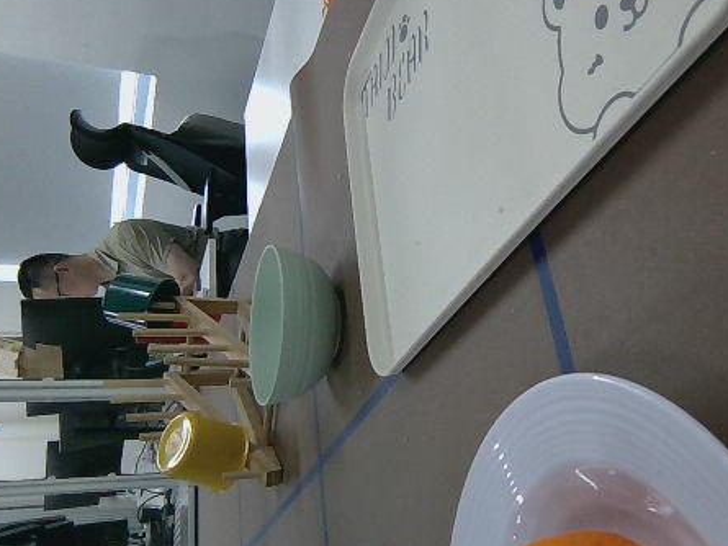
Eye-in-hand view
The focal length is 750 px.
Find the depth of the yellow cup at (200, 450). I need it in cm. 77.8 centimetres.
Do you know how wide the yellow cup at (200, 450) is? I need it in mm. 66 millimetres.
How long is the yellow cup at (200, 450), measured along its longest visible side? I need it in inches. 3.6 inches.
